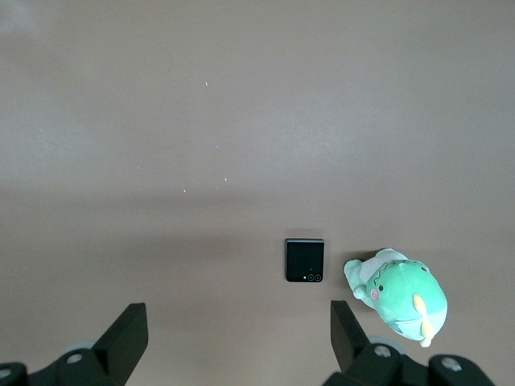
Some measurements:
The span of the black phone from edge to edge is 0.07 m.
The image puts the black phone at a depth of 0.59 m.
